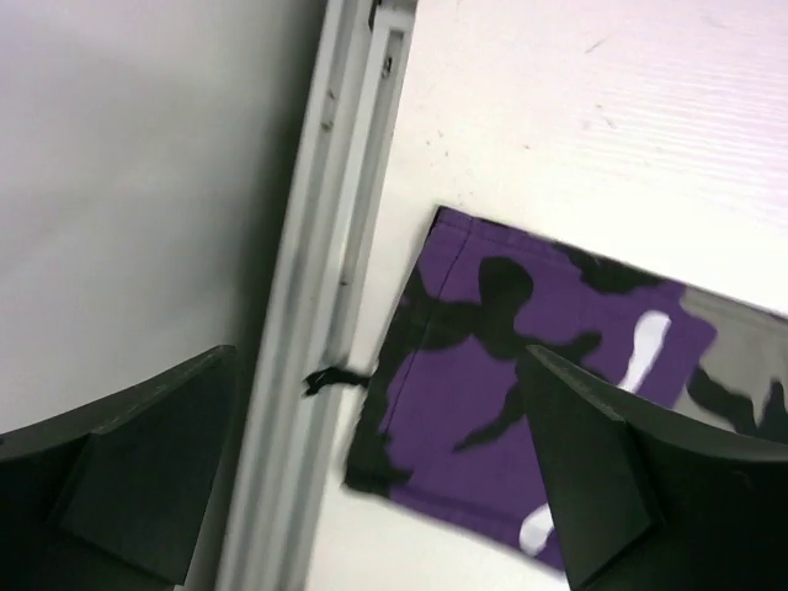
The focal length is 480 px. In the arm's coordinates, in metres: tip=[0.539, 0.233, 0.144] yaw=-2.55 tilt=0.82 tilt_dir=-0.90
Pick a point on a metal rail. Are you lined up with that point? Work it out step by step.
Metal rail: pixel (321, 309)
Going straight down, the gripper lands at: (407, 315)
Gap right in the picture: about -0.055 m
Gap up in the picture: about 0.002 m
Picture right, in the arm's axes = (cos(yaw), sin(yaw)) = (cos(-2.55), sin(-2.55)) = (-0.830, -0.558)
Picture up, in the arm's axes = (-sin(yaw), cos(yaw)) = (0.558, -0.830)
Move = gap right * picture right + gap up * picture up = -0.055 * (-0.830, -0.558) + 0.002 * (0.558, -0.830) = (0.047, 0.029) m
Target = tip + move = (0.539, 0.233) + (0.047, 0.029) = (0.586, 0.262) m
Length of the move = sqrt(0.047^2 + 0.029^2) = 0.055 m
Lined up (within 0.02 m)? 0.055 >= 0.02, so no
